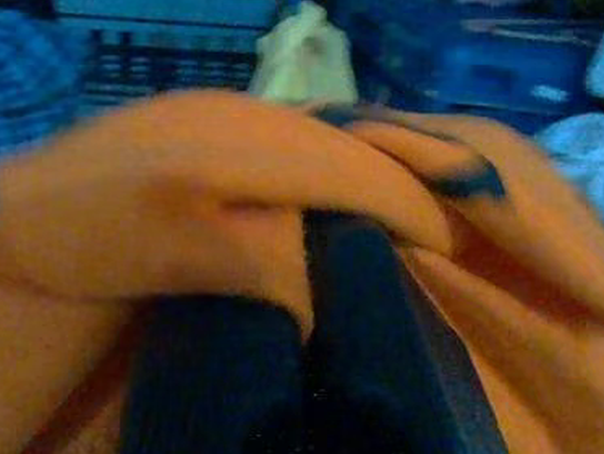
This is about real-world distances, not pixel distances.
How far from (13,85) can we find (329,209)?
1.801 feet

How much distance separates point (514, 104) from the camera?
0.92m

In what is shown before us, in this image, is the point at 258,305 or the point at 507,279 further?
the point at 507,279

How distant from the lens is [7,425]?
7.2 centimetres

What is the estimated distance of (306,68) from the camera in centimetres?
56.5

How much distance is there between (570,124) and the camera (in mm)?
832

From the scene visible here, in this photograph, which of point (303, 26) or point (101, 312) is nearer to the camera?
point (101, 312)

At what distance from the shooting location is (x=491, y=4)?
3.512 feet

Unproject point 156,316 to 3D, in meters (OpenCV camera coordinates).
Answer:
(-0.014, 0.009, 0.064)

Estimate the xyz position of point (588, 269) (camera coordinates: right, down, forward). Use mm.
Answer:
(39, 6, 95)

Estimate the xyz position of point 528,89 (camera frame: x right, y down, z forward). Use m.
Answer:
(0.303, -0.186, 0.916)

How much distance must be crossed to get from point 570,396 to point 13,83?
1.817ft

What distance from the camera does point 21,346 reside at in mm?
71

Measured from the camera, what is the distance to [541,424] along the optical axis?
0.320 feet

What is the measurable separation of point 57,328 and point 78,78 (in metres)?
0.60

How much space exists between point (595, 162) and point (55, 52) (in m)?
0.60

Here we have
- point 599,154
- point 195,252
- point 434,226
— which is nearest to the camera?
point 195,252

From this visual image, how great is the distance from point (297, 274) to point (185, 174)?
0.047ft

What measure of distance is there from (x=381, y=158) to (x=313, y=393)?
0.121 ft

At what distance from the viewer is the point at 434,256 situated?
93 millimetres

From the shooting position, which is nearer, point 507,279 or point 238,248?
point 238,248

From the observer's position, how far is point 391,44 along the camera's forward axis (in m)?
0.96

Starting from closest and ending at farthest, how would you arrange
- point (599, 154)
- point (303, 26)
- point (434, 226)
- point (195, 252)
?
point (195, 252)
point (434, 226)
point (303, 26)
point (599, 154)
